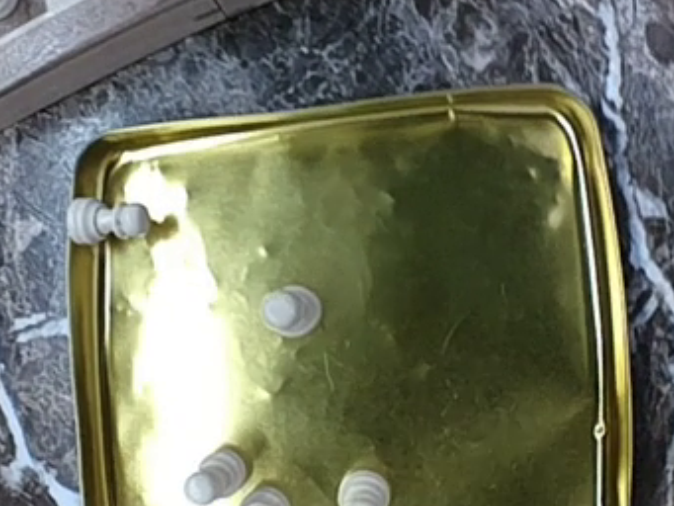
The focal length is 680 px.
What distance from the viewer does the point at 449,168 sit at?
0.213m

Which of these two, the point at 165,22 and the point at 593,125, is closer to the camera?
the point at 593,125

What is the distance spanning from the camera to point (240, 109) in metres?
0.229

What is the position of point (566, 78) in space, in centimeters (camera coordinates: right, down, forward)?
(7.8, -5.8, 21.4)

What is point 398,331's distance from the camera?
8.31 inches

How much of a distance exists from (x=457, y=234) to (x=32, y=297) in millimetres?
154

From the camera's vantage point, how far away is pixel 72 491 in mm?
223

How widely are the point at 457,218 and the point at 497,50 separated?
0.198 feet

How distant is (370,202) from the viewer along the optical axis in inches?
8.49

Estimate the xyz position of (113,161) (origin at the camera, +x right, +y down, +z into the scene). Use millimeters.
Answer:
(-79, -32, 229)

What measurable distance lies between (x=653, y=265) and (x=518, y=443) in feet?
0.234

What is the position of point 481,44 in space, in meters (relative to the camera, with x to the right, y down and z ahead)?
(0.049, -0.071, 0.220)

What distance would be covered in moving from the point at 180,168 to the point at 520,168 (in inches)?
4.47

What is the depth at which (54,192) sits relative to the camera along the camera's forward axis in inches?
9.32

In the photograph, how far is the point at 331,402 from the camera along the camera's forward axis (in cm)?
21.2

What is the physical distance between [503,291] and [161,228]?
4.52 inches

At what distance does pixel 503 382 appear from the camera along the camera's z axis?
20.5 centimetres

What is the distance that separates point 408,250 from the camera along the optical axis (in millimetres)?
213

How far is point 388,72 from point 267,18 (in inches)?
1.91
